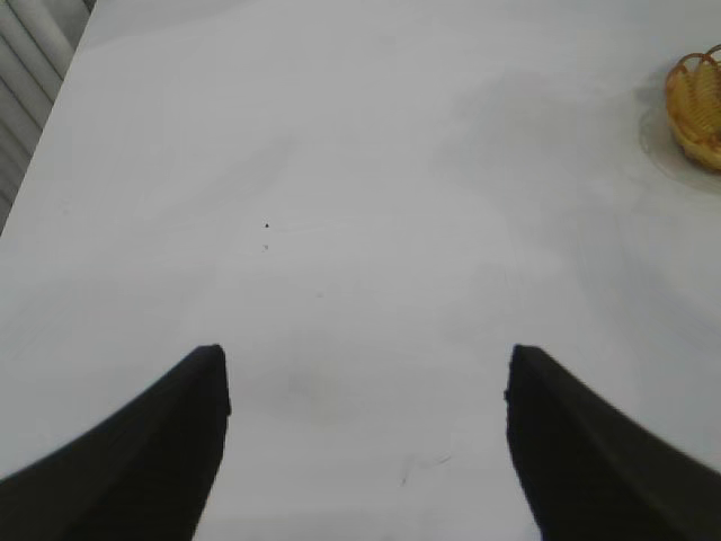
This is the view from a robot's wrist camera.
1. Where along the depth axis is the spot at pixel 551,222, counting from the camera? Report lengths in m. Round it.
Estimated at 0.43 meters.
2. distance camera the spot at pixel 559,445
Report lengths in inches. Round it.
Roughly 3 inches from the viewpoint.
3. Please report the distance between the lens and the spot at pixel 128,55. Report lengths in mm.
The camera is 563 millimeters from the spot at pixel 128,55.
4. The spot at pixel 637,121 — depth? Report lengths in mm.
The depth is 483 millimeters.
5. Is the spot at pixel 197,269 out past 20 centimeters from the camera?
yes
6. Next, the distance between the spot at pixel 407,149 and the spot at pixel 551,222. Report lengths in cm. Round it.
They're about 13 centimeters apart.
